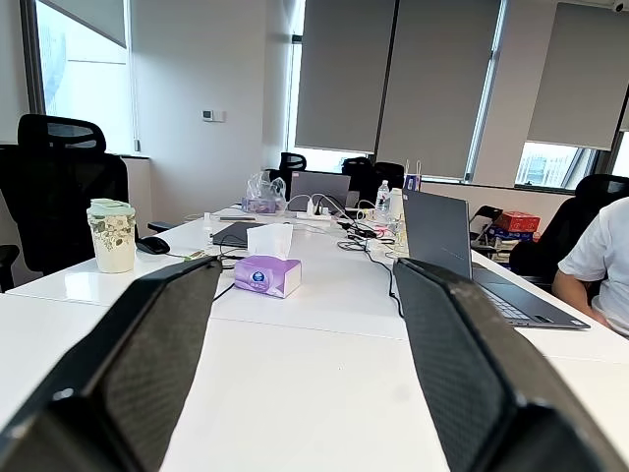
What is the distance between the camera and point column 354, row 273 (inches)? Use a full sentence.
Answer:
From where the picture was taken, point column 354, row 273 is about 31.7 in away.
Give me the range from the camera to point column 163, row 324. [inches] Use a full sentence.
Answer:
The camera is separated from point column 163, row 324 by 2.6 in.
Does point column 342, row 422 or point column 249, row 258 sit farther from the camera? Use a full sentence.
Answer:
Comparing how far point column 342, row 422 and point column 249, row 258 are from the camera, the farther is point column 249, row 258.
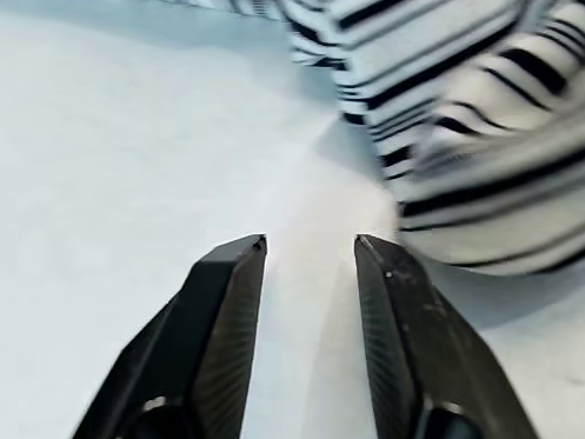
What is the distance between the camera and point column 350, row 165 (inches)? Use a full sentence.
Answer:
From where the picture was taken, point column 350, row 165 is about 5.2 in away.
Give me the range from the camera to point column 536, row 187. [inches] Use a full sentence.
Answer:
The camera is separated from point column 536, row 187 by 2.9 in.
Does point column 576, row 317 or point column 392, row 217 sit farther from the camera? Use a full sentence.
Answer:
Comparing how far point column 576, row 317 and point column 392, row 217 are from the camera, the farther is point column 392, row 217.
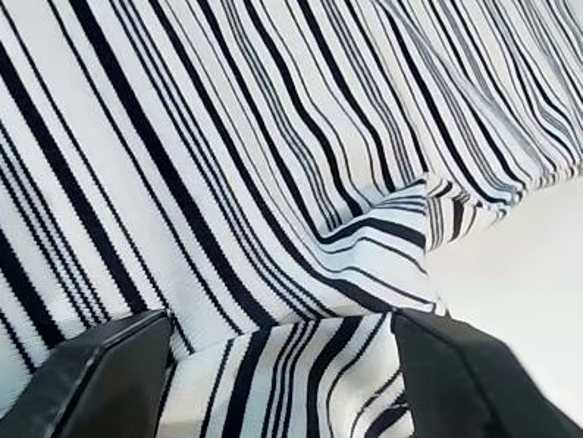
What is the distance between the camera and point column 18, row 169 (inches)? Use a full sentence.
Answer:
From where the picture was taken, point column 18, row 169 is about 3.8 in away.
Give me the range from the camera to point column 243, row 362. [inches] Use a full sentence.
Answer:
The camera is separated from point column 243, row 362 by 4.0 in.
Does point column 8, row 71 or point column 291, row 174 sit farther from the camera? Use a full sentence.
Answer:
Comparing how far point column 8, row 71 and point column 291, row 174 are from the camera, the farther is point column 291, row 174.
